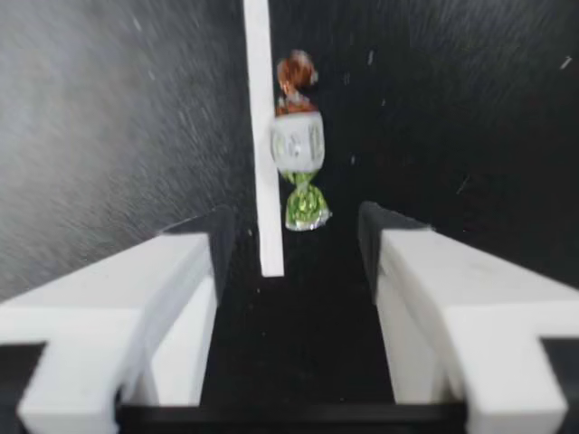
Give me the depth of point (552, 120). No need to be exact. 22 centimeters
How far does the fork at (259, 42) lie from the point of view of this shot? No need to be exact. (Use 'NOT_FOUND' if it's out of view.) NOT_FOUND
Give the pixel coordinates of the white strip. (Use 'NOT_FOUND' if it's out of view.) (261, 136)
i need the depth for point (243, 297)
No need to be exact. 23 centimeters
